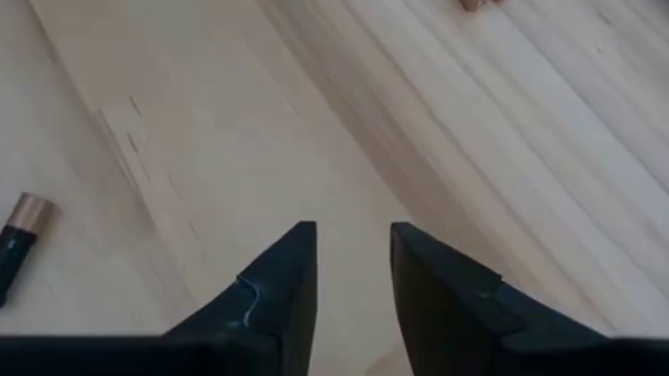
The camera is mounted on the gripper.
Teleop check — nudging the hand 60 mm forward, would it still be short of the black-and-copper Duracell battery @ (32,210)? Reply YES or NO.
YES
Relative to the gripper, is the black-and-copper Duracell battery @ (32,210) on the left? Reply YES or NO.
YES
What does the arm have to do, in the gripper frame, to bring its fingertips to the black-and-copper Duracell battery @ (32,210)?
132 mm to the left / 34 mm down / 81 mm forward
